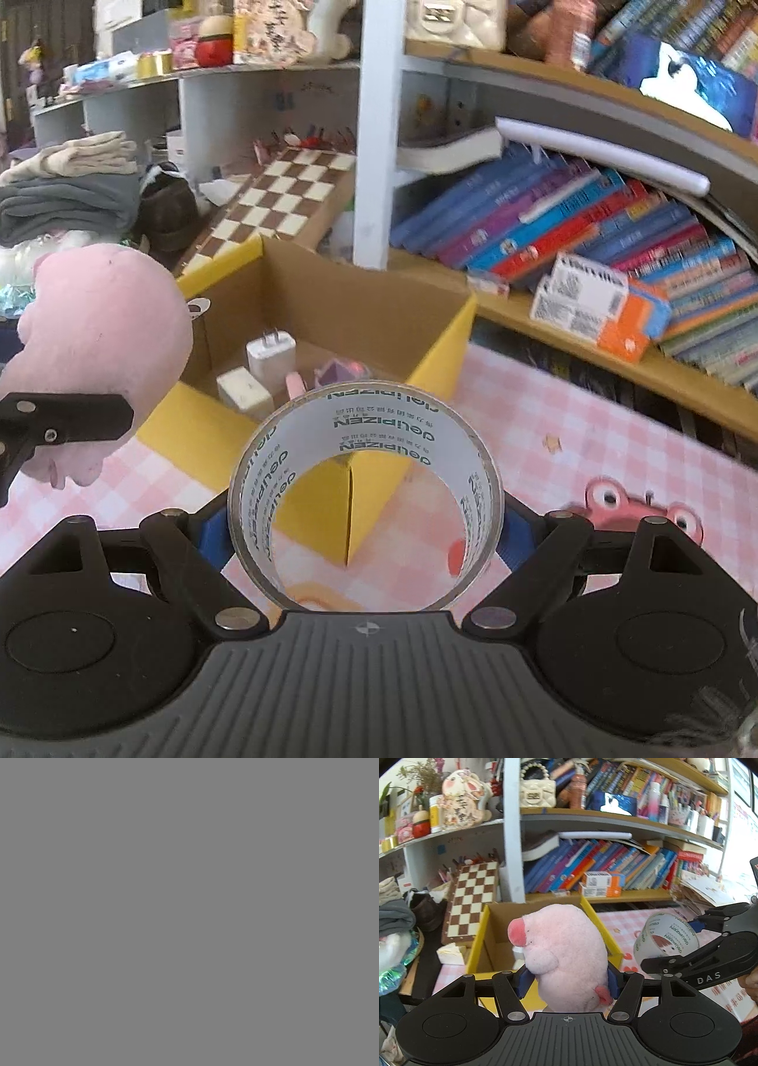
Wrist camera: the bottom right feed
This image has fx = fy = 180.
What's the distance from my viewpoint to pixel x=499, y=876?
About 54 centimetres.
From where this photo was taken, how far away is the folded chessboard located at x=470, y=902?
About 43 centimetres.
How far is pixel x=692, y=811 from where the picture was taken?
About 43 centimetres.
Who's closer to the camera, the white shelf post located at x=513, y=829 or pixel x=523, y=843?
The white shelf post located at x=513, y=829.
